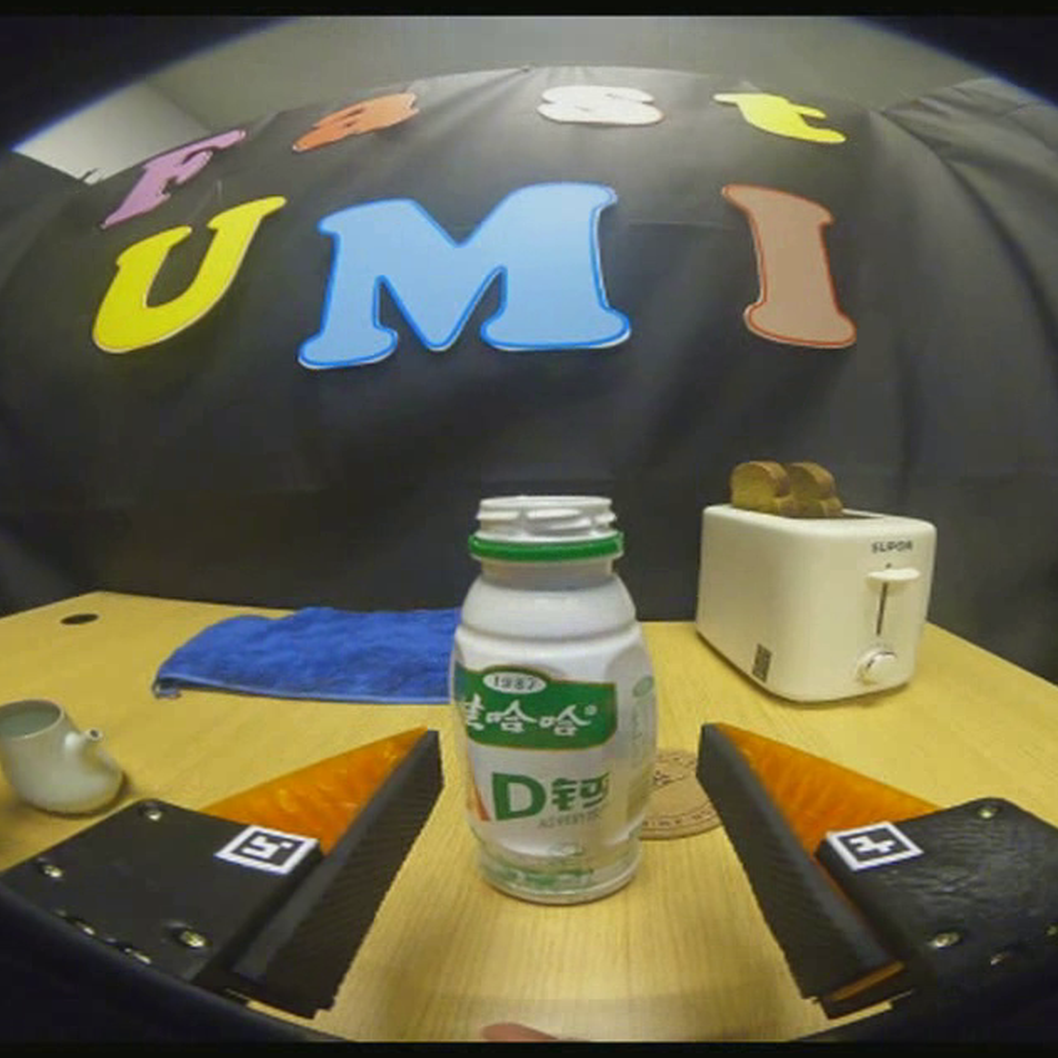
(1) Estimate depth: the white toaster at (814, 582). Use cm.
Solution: about 29.0cm
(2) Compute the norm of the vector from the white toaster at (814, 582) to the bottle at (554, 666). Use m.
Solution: about 0.239m
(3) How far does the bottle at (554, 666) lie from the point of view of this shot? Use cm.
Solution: about 12.7cm
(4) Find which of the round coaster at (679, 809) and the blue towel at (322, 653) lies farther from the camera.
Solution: the blue towel
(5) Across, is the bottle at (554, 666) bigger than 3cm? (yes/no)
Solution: yes
